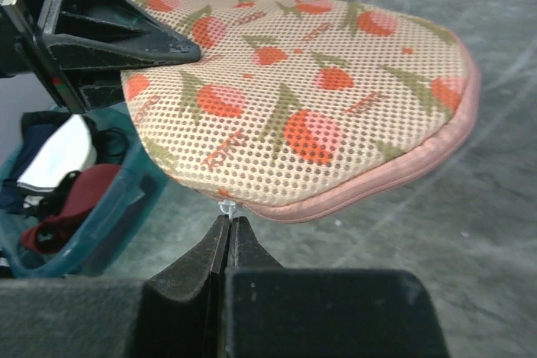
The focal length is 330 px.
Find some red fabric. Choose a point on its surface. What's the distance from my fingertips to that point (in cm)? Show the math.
Where the fingertips would meet: at (233, 223), depth ≈ 14.9 cm
Red fabric: at (59, 227), depth ≈ 40.2 cm
Ahead = object depth − fingertip depth = 40.2 − 14.9 = 25.3 cm
Right of the fingertips ≈ -22.3 cm
Down from the fingertips ≈ 3.7 cm
Straight-line distance = √(ahead² + right² + down²) = √(25.3² + (-22.3)² + 3.7²) = 33.9 cm
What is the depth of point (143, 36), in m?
0.20
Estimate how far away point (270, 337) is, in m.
0.03
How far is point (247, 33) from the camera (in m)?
0.20
